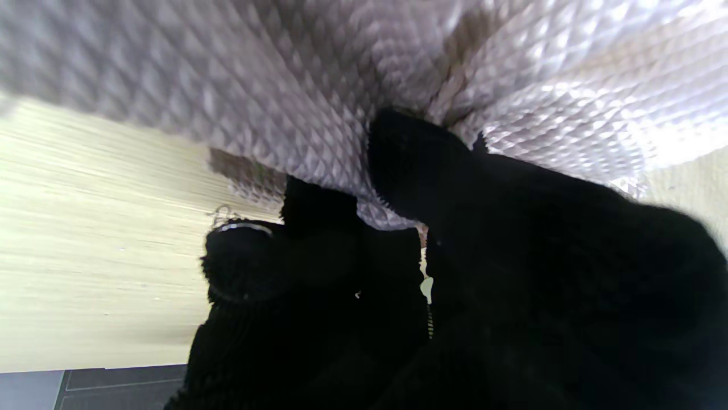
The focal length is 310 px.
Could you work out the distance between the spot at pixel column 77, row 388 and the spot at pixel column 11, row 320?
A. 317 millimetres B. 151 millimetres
A. 317 millimetres
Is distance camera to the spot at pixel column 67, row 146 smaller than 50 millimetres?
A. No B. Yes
A. No
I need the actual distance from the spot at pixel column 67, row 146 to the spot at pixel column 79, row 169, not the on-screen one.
10 millimetres
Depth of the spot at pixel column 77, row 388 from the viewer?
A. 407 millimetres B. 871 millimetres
A. 407 millimetres
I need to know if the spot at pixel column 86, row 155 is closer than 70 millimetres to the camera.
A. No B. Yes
A. No
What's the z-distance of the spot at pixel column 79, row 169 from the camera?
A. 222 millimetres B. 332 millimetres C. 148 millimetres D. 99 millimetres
D. 99 millimetres
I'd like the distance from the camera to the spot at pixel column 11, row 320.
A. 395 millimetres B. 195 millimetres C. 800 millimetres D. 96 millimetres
B. 195 millimetres
